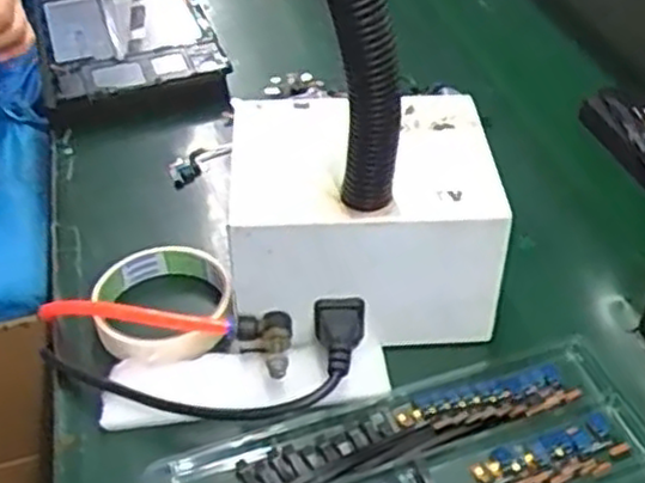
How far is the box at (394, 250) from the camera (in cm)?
51.7
